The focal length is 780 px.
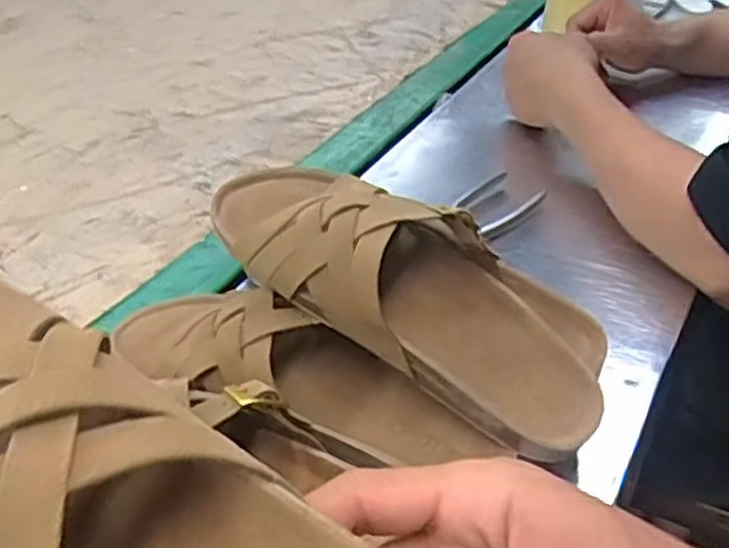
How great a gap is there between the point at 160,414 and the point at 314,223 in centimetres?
25.1

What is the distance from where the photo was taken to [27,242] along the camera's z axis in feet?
2.042

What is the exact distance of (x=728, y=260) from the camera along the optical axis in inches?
21.22

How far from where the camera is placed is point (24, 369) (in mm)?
218

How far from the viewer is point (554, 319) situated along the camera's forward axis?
0.522 m

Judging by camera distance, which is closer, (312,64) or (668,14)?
(312,64)

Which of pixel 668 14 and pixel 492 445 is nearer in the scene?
pixel 492 445

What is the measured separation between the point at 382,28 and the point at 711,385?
58.5cm

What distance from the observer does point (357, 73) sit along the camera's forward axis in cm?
89.2

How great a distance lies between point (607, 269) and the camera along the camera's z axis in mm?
607

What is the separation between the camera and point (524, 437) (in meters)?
0.437

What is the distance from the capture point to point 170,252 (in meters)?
0.623

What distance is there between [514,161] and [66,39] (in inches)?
22.44

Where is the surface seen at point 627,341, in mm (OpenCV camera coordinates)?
(185, 48, 551)

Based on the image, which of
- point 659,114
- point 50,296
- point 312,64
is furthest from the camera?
point 312,64

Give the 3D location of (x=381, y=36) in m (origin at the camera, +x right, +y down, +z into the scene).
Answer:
(0.021, -0.294, 0.968)

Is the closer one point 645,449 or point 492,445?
point 492,445

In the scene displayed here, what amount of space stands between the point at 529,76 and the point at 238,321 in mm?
383

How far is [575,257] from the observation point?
0.618m

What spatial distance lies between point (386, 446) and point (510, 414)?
0.243 ft

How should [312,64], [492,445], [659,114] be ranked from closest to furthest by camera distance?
1. [492,445]
2. [659,114]
3. [312,64]

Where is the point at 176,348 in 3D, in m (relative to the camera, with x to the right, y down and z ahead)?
(-0.116, 0.046, 0.484)

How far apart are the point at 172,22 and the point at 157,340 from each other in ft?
2.034
